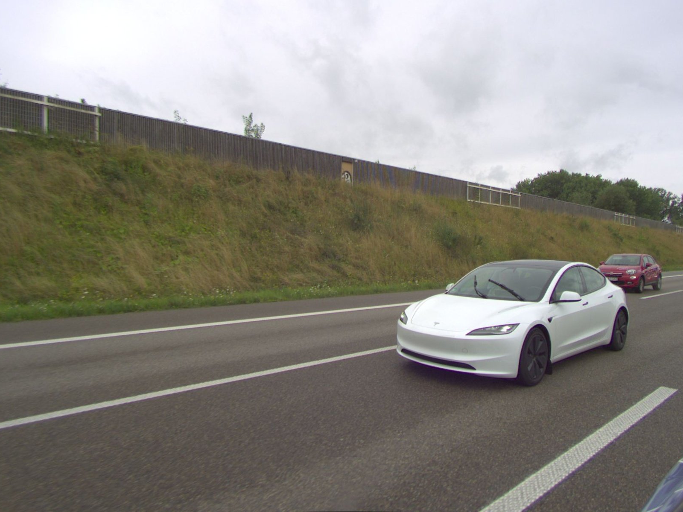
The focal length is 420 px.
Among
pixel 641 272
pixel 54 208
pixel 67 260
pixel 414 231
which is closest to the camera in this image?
pixel 67 260

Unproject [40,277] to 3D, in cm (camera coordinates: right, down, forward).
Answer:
(-910, 63, 1305)

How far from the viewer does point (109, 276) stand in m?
14.1

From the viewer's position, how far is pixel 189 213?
769 inches

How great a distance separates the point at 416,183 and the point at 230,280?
2431cm

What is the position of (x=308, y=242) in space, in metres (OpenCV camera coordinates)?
(-1.58, -0.66, 20.75)

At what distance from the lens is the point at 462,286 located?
6.64m

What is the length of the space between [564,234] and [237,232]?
122 feet

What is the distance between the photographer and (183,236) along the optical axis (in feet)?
58.0

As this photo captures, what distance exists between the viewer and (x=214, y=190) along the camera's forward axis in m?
22.0

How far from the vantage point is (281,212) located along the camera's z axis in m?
22.8

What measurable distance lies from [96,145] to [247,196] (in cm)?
731

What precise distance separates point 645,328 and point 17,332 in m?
12.0

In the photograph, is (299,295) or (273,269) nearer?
(299,295)

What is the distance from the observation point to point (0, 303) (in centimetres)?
1029

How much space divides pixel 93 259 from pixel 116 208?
11.6 feet

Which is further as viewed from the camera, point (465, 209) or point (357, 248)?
point (465, 209)

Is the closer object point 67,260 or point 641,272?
point 67,260

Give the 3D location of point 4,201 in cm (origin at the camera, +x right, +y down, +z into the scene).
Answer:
(-1185, -186, 1521)

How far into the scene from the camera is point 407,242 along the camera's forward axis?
25434mm

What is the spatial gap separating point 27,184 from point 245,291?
9977 millimetres

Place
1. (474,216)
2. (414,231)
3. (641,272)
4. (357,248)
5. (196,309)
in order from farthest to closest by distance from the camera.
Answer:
(474,216) → (414,231) → (357,248) → (641,272) → (196,309)

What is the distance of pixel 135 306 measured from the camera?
11.3m
